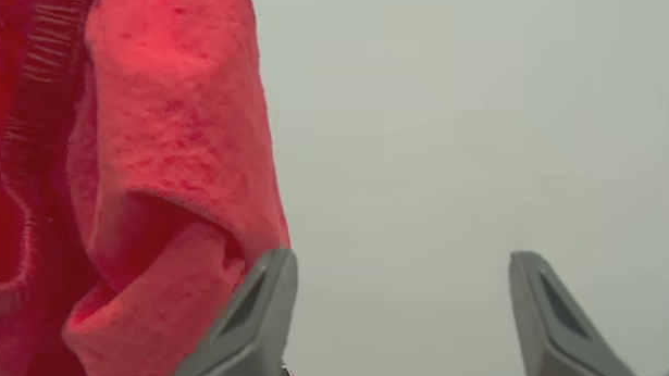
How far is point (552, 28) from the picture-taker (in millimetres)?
603

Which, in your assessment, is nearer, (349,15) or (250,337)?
(250,337)

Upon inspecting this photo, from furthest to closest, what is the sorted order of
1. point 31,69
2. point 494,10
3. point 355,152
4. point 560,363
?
point 355,152, point 494,10, point 31,69, point 560,363

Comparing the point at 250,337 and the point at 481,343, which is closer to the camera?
the point at 250,337

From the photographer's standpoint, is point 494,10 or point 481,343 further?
point 481,343

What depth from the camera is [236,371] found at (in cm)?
8.3

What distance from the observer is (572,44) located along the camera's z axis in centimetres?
60.1

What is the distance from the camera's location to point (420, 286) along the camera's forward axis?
28.05 inches

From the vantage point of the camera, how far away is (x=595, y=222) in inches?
25.02

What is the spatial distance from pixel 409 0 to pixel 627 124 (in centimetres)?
29.5

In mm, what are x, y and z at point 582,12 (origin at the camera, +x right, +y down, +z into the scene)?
(281, -199, 591)

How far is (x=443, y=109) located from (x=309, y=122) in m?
0.17

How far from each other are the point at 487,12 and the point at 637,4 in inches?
6.49

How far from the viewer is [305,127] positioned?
0.70 metres

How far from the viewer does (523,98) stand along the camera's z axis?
24.73 inches

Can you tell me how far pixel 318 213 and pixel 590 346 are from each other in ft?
2.14

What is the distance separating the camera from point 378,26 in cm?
65.2

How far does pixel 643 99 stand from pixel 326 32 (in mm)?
383

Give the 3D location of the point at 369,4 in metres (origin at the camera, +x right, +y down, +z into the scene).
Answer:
(0.043, -0.218, 0.649)

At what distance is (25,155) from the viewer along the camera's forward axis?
16.4 centimetres

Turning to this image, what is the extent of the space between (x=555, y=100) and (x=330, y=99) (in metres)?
0.28

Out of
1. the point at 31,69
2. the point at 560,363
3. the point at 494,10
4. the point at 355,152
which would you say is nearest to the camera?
the point at 560,363

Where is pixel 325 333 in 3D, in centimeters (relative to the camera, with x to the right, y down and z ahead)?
(-1.2, 21.0, 76.5)
